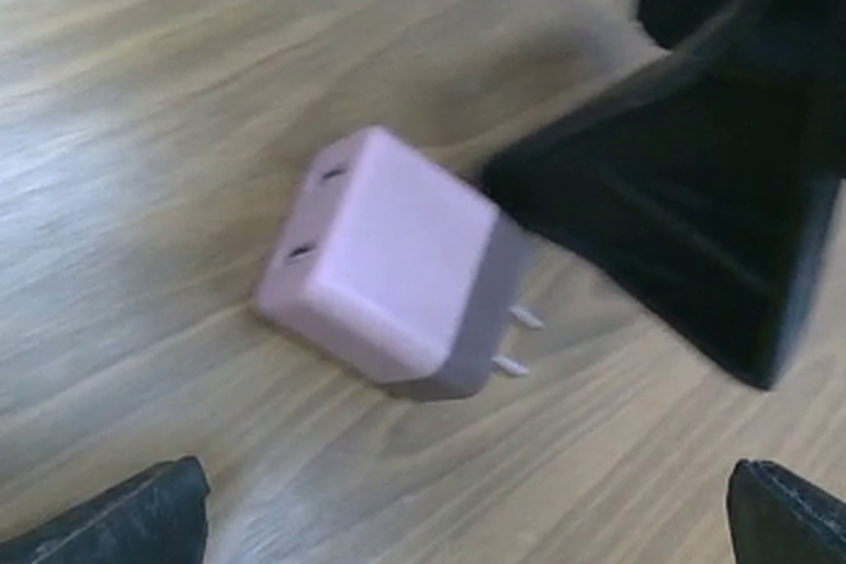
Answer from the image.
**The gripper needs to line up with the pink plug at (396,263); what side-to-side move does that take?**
Best guess: 0.015 m to the left.

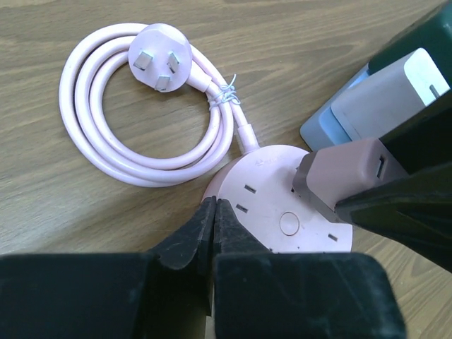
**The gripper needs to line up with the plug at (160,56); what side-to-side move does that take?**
Best guess: 0.031 m to the left.

